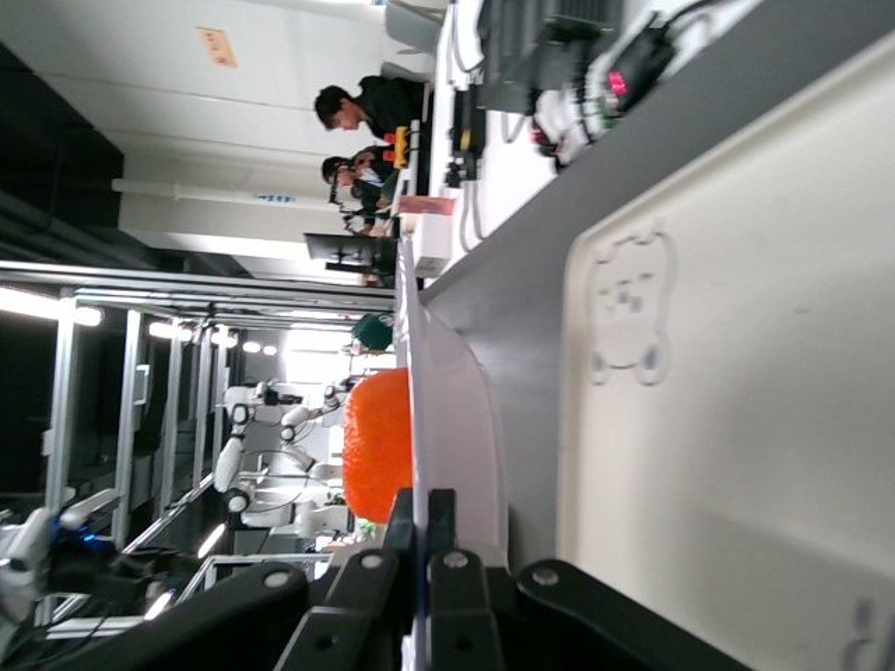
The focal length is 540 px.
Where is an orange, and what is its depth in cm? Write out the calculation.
Pixel: (378, 442)
Endpoints: (377, 372), (377, 523)
Size in pixels = 523 - 372 = 151 px
Real size ≈ 6.0 cm
Distance = focal length × real size / size in pixels = 540 × 6.0 / 151 = 21.5 cm
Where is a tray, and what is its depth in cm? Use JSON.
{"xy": [729, 364], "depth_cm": 24.9}
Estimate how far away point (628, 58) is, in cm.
36.3
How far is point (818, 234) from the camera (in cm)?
20.6
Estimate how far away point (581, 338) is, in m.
0.412
